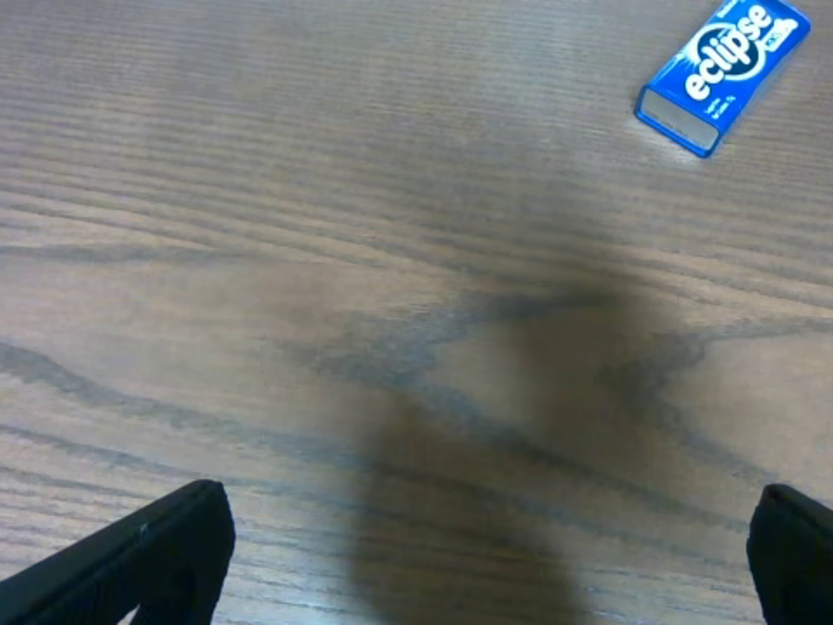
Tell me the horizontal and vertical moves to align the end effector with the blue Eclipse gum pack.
right 8.3 cm, up 5.0 cm

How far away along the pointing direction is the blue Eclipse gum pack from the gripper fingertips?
17.0 cm

